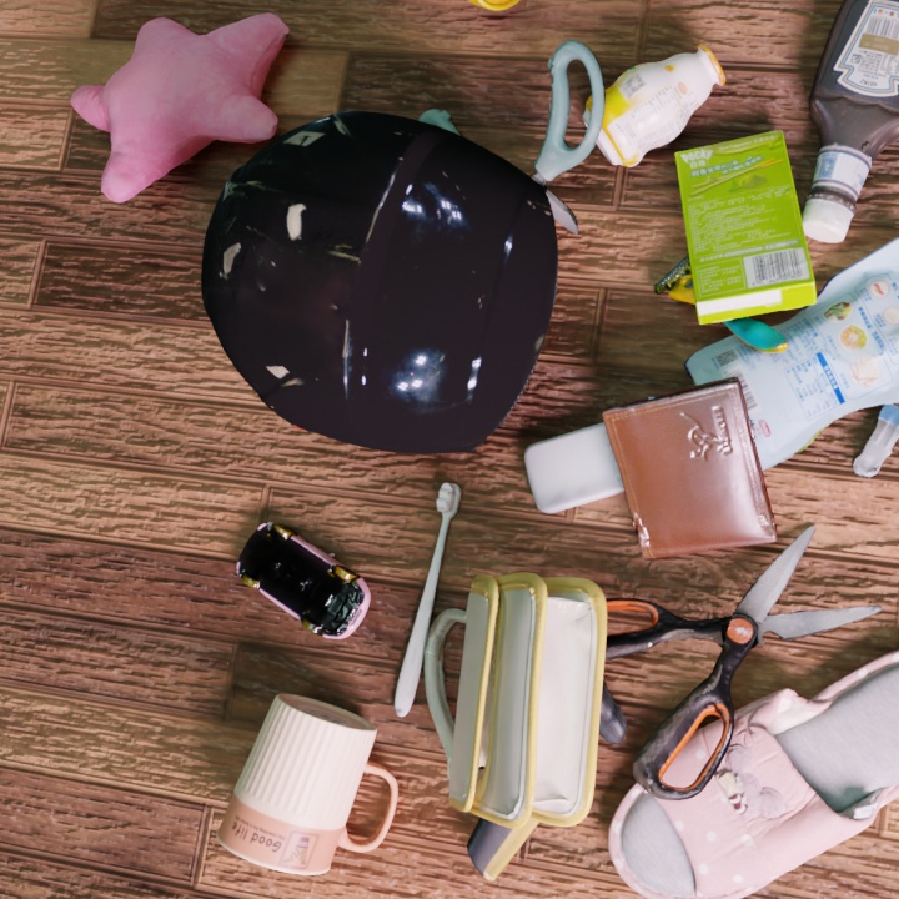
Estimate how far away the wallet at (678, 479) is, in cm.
81.7
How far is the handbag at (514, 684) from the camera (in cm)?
79.0
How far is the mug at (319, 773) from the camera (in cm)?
83.4
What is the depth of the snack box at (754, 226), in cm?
84.2
